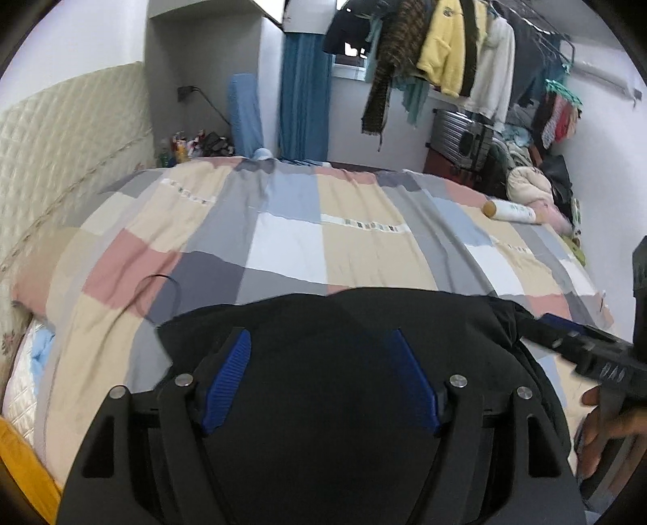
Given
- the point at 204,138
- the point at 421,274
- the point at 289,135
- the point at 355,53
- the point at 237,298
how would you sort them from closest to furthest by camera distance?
1. the point at 237,298
2. the point at 421,274
3. the point at 204,138
4. the point at 355,53
5. the point at 289,135

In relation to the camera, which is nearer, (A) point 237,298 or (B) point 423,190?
(A) point 237,298

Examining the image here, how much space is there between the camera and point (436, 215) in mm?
657

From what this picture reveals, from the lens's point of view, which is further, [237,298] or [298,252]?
[298,252]

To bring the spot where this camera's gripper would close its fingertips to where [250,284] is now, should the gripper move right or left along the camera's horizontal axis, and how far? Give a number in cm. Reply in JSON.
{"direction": "left", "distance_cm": 12.9}

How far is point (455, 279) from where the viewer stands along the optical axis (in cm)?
48.9

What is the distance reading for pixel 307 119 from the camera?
1747mm

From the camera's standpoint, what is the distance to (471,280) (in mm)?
488

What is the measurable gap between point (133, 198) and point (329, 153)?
188.0cm

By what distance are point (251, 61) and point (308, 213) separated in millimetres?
981

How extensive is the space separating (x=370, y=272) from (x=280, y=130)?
1772 mm

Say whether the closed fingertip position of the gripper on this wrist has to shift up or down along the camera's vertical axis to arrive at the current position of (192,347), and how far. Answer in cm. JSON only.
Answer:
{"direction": "down", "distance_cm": 4.3}

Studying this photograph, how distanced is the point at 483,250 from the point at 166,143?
138.1 centimetres

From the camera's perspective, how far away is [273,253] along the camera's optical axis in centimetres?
51.0

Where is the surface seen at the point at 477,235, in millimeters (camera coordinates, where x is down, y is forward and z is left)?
(-89, 626, -465)

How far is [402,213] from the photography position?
0.657 metres

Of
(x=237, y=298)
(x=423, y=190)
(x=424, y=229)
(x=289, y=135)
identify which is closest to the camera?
(x=237, y=298)

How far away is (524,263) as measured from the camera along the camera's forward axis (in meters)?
0.564

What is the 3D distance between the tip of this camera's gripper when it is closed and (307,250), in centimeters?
40.8

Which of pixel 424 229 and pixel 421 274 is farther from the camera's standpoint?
pixel 424 229

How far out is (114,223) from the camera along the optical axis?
42.5cm

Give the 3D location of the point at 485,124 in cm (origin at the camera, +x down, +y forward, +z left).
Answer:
(-112.3, 140.7, -131.5)

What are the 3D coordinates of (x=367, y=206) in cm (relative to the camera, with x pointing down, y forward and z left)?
(-16.7, 67.4, -13.3)

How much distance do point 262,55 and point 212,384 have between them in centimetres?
143.1

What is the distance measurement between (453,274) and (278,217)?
43.2 cm

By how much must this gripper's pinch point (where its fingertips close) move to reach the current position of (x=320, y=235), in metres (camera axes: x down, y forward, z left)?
(-0.104, 0.439, 0.000)

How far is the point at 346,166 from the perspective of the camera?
2.163 m
